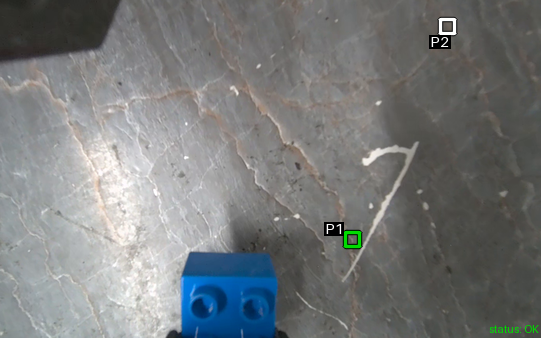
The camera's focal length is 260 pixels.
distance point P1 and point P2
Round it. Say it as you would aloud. Nine centimetres.
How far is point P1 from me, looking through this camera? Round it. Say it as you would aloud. Thirteen centimetres.
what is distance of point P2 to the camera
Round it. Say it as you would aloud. Thirteen centimetres.
